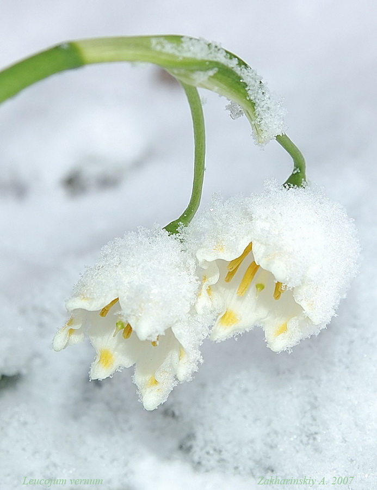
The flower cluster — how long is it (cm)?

4.5 cm

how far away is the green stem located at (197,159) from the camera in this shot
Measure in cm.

14.9 cm

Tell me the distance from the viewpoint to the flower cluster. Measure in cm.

15.3 cm

